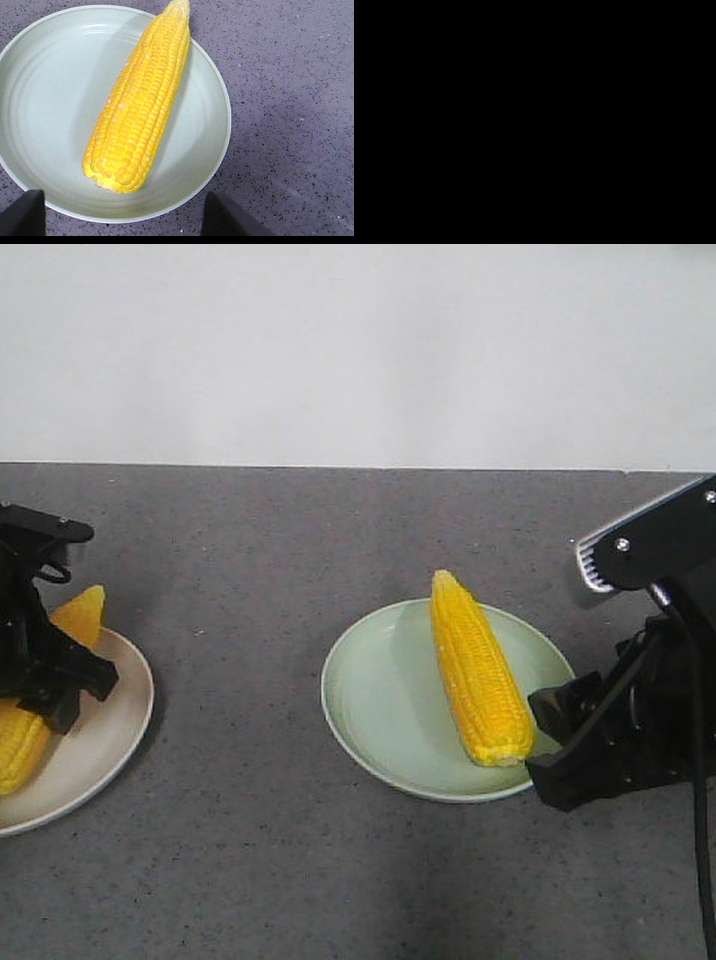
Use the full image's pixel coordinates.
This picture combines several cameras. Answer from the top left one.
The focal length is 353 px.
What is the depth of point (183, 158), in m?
0.285
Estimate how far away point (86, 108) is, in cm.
29.4
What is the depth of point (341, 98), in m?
0.350
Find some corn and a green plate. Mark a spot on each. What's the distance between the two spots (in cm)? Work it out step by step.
Corn: pixel (141, 104), depth ≈ 25.1 cm
Green plate: pixel (41, 97), depth ≈ 29.1 cm
Difference across the image ≈ 8.1 cm
Depth difference = 29.1 - 25.1 = 4.0 cm
Distance = sqrt(difference across the image^2 + depth difference^2) = sqrt(8.1^2 + 4.0^2) = 9.0 cm
